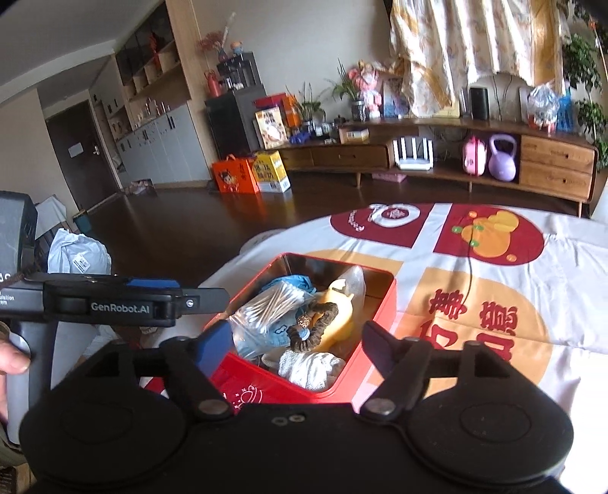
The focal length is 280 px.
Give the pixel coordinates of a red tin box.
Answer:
(376, 304)

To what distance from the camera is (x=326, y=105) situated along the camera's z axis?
2.038 meters

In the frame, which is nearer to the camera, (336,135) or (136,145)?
(336,135)

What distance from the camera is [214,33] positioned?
1965 mm

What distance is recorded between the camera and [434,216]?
0.537m

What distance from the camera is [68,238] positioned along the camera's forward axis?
0.623 m

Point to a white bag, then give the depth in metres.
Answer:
(77, 254), 0.670 metres

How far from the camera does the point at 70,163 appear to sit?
3.604 metres

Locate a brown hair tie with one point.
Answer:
(312, 330)

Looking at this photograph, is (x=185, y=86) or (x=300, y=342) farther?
(x=185, y=86)

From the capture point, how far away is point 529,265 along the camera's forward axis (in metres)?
0.354

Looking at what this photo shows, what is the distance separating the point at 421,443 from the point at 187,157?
132.30 inches

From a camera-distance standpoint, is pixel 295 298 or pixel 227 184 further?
pixel 227 184

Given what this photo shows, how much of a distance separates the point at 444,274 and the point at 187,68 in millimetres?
2985

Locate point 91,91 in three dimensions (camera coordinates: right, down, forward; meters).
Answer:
(-3.847, -3.129, 3.492)

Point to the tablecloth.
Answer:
(494,304)

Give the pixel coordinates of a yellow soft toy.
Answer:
(338, 315)

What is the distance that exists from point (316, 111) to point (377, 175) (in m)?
0.749

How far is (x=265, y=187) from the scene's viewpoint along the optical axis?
2.327 meters

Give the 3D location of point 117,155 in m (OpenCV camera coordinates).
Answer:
(-3.283, -1.887, 4.128)

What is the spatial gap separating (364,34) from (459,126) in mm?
948

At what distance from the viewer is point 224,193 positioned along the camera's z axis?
2.634 meters
